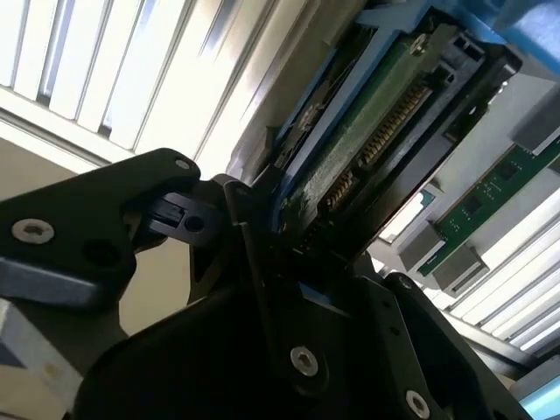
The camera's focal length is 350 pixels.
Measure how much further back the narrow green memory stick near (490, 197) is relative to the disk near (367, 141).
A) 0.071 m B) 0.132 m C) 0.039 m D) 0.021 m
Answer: B) 0.132 m
